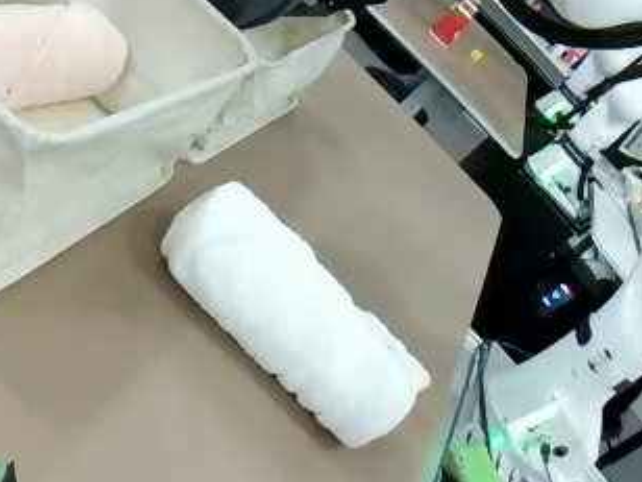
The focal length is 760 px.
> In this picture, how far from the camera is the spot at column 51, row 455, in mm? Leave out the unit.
377
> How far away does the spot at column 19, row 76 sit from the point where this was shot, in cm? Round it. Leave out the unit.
49
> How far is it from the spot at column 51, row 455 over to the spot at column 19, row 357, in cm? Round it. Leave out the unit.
6
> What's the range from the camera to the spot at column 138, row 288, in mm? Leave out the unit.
507
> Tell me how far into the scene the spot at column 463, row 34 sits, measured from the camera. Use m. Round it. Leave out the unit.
2.43
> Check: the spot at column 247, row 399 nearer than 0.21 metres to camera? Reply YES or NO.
NO.
